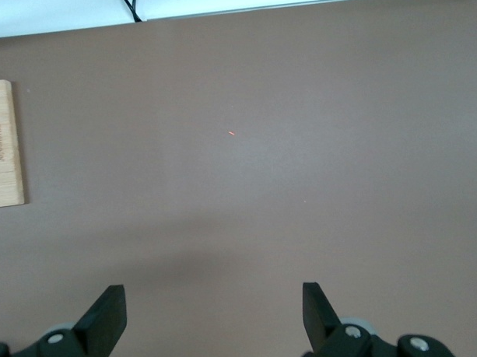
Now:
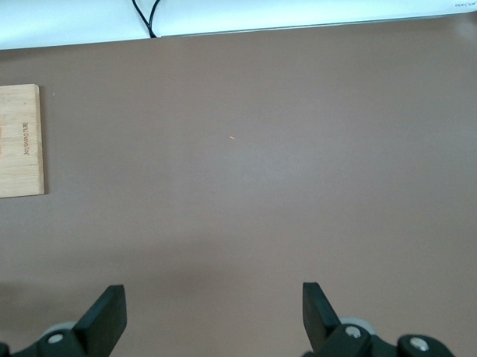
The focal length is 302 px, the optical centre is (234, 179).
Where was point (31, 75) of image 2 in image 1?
[0, 69]
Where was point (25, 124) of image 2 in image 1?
out of view
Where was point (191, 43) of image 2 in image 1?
[181, 27]
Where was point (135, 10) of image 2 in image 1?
out of view
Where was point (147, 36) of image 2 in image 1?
[131, 21]
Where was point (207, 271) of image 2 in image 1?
[209, 281]
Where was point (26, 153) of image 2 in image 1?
[1, 159]
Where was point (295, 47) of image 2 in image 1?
[299, 27]
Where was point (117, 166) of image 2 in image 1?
[105, 169]
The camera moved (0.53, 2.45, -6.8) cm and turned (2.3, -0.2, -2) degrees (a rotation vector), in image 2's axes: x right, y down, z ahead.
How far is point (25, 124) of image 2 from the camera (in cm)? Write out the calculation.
Same point in image 1: out of view, so can't triangulate
Depth by eye: about 63.4 cm
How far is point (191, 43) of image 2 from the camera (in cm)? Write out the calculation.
Same point in image 1: (181, 27)
Lens distortion: small
With the camera's turn undone = (181, 27) rotated by (-2.3, 0.2, 2) degrees = (188, 40)
Parallax in x = 188 - 191 = -3 px, too small to triangulate
Depth by eye: about 66.6 cm
